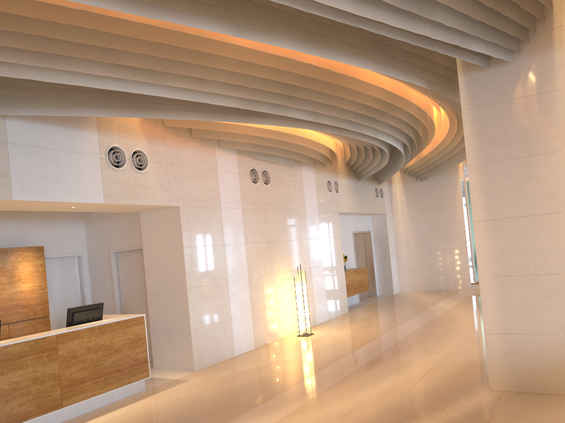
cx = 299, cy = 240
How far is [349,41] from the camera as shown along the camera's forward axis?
462cm

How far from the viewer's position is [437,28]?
14.3 ft

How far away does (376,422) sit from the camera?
4.78 meters

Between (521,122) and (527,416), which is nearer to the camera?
(527,416)

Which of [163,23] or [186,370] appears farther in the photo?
[186,370]

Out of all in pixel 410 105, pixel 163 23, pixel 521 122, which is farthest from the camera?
pixel 410 105

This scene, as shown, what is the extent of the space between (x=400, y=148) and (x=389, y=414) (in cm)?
600

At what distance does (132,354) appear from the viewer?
21.7 ft

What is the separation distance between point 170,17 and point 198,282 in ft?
16.2

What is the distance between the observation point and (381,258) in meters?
15.8

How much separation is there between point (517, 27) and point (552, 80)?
0.65m

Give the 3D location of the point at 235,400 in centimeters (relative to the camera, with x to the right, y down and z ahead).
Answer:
(-77, 195, 594)

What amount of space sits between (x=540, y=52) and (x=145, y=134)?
5228 mm

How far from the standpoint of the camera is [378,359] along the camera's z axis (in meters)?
7.30

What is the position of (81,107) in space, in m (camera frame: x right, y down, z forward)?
(-2.45, -1.50, 5.51)

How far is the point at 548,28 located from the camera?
5005 millimetres

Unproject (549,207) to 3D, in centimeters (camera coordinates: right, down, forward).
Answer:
(258, -33, 505)

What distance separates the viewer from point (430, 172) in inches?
565

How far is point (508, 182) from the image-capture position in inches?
206

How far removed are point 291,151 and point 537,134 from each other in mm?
5931

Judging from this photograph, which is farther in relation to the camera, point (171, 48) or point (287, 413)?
point (287, 413)

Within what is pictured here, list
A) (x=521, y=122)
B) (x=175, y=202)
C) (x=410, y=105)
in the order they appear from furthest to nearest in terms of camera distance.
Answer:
(x=410, y=105) → (x=175, y=202) → (x=521, y=122)

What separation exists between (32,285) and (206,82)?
473cm
